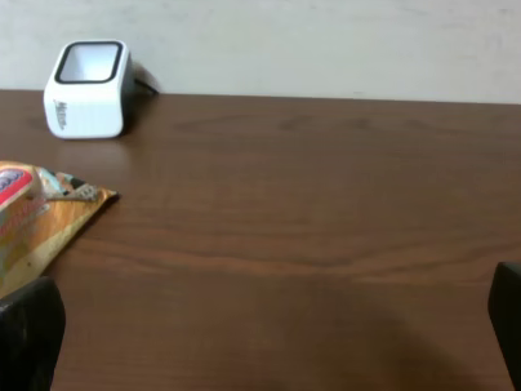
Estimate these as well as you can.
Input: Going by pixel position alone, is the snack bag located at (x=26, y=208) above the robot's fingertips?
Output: yes
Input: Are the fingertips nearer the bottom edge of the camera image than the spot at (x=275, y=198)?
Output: yes
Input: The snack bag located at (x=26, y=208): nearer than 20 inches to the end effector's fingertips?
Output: yes
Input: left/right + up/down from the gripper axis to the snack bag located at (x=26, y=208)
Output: 7.1 inches left; 3.6 inches down
